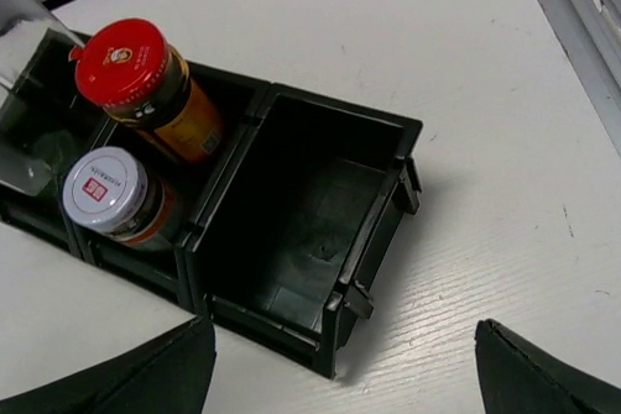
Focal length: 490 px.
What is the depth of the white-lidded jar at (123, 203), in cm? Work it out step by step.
True size ~ 5.7 cm
Endpoints: (109, 236), (140, 164)
Apparent size = sqrt((140 - 109)**2 + (236 - 164)**2) = 78 px
Distance from the camera = focal length * true size / apparent size = 490 * 5.7 / 78 = 35.8 cm
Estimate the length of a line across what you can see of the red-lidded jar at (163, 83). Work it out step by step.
True size ~ 6.2 cm
Endpoints: (120, 121), (187, 63)
Apparent size = sqrt((187 - 120)**2 + (121 - 63)**2) = 89 px
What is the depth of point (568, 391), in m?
0.089
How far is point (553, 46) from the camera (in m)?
0.400
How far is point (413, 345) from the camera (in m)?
0.357
